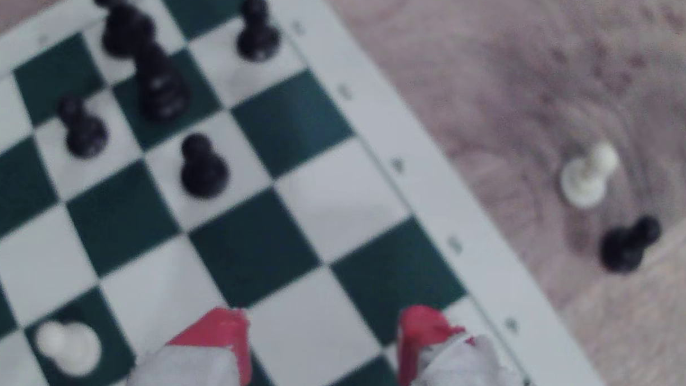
How far apart are the spot at pixel (63, 216) and the spot at pixel (139, 96) in real space, point to point, in cm? Round it.
Answer: The distance is about 6 centimeters.
What is the Euclidean distance between the spot at pixel (462, 226) and the spot at pixel (254, 67), in cm? Round it.
Answer: Around 10 centimeters, point to point.
What's the depth to the spot at pixel (139, 96), in cm? Round it.
Answer: 26 centimeters, roughly.
What depth would a depth sensor at the camera report for the spot at pixel (63, 216), in cm? Round it.
Answer: It's roughly 24 centimeters from the lens.
